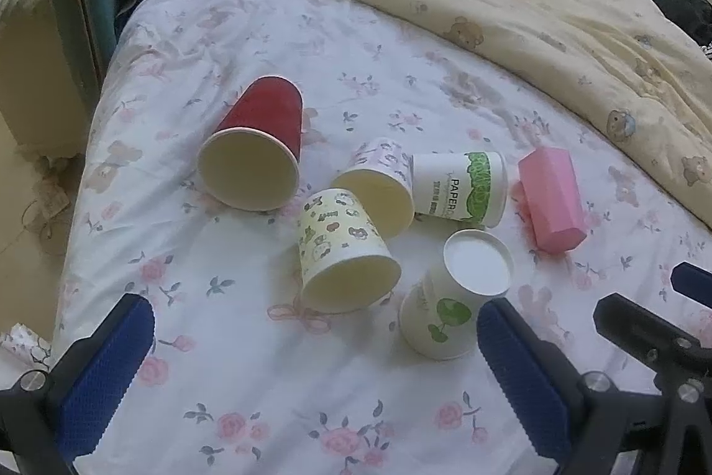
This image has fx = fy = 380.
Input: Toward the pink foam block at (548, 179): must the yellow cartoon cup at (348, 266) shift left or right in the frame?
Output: Right
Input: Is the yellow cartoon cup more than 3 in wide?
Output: No
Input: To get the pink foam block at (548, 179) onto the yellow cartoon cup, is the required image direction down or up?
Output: Down
